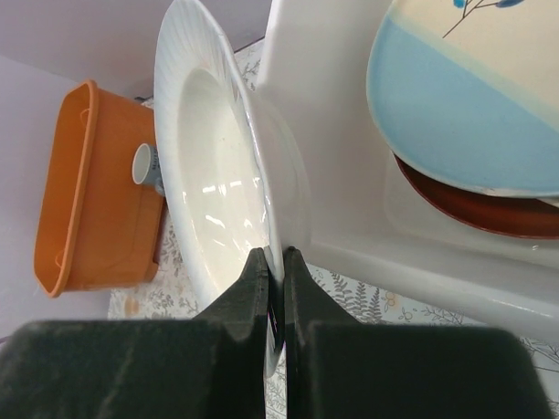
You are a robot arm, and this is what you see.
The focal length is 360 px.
Q: Do you have the bin in sight?
A: Yes.
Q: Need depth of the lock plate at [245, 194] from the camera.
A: The camera can't see the lock plate from here.
Q: Distance of the cream-and-blue leaf-sprig plate at [474, 97] from the lens?
A: 20.6 centimeters.
